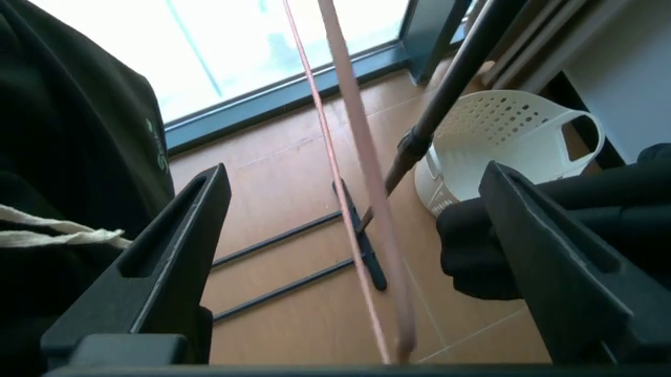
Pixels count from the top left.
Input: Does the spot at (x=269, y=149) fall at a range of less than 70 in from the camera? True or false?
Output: true
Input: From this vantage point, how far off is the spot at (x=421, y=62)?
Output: 127.5 cm
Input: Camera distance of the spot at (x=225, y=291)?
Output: 113.3 cm
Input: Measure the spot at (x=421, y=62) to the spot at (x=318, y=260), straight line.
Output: 82.0 cm
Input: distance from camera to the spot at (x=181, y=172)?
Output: 125.1 cm
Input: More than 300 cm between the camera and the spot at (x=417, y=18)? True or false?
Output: false
